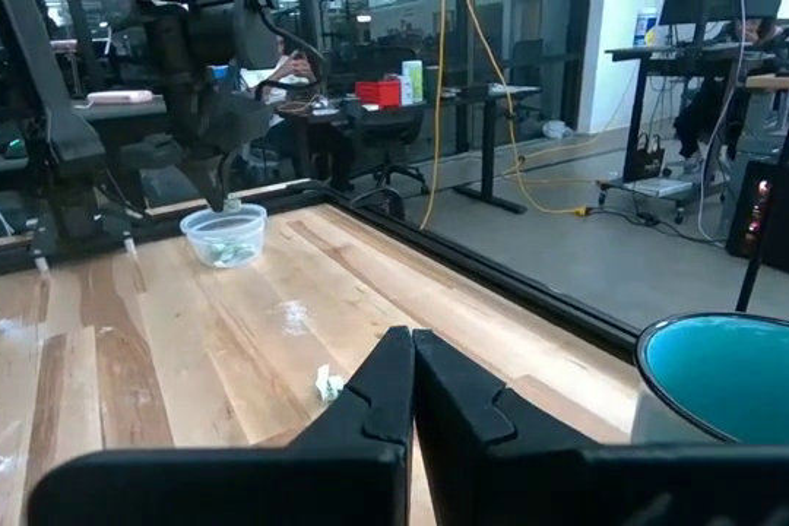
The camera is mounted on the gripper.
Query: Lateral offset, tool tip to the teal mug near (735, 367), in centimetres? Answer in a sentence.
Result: Lining my fingers up with the teal mug near (735, 367) takes a sideways move of 16.6cm right.
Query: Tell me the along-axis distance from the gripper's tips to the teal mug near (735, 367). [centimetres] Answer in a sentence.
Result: The remaining forward travel before the fingers are even with the teal mug near (735, 367) is 10.0cm.
